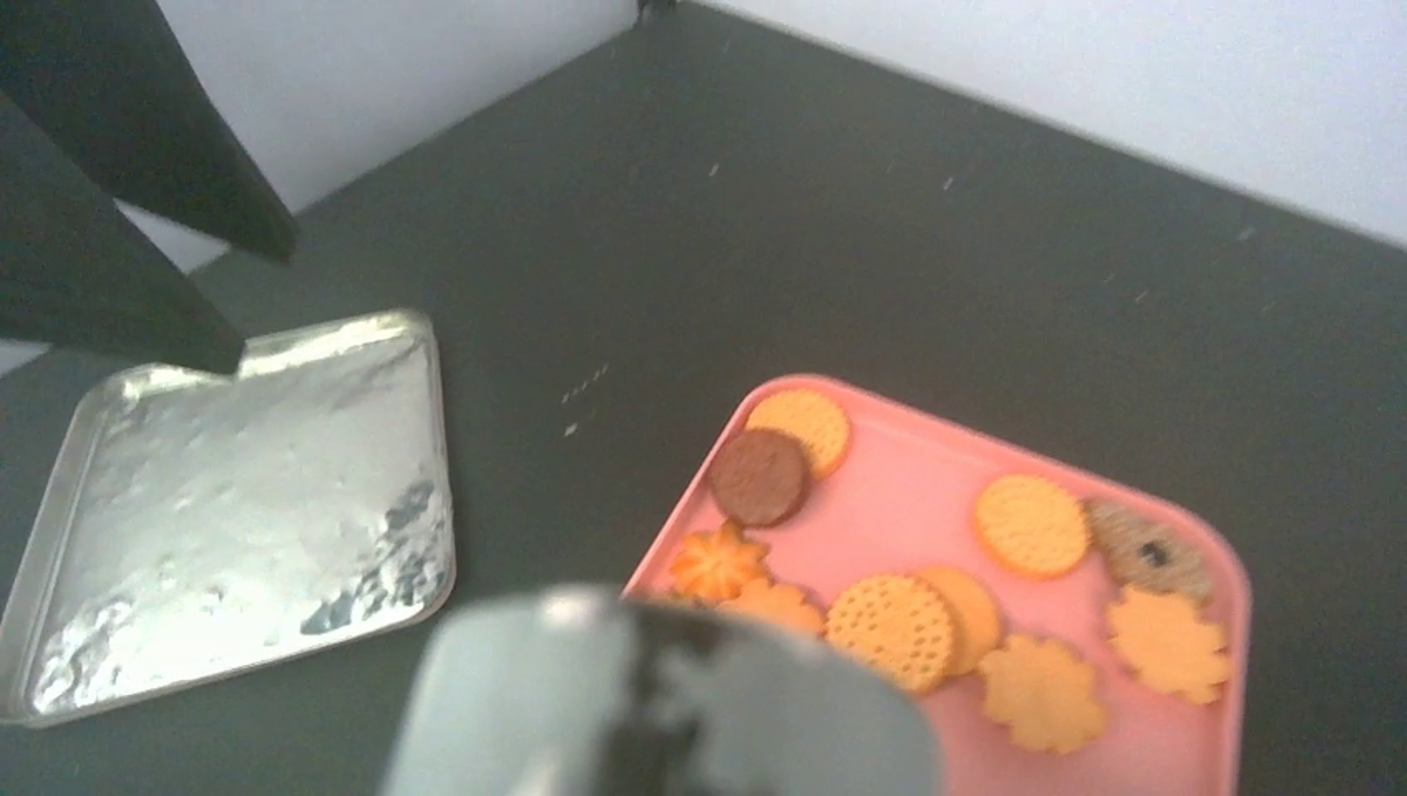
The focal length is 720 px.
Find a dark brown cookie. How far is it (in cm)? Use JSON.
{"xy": [759, 473], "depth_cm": 30.7}
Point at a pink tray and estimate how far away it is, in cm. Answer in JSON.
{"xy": [881, 521], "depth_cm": 31.5}
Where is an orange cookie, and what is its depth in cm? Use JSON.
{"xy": [1037, 675], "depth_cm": 26.0}
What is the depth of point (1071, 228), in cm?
43.4
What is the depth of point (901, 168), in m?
0.478
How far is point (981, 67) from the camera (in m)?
0.541
